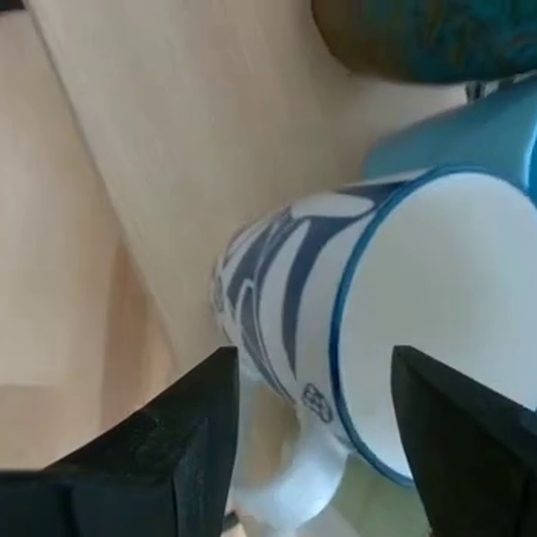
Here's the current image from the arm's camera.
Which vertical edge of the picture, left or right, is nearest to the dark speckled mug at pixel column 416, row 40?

right

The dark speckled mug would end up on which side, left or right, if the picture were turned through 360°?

right

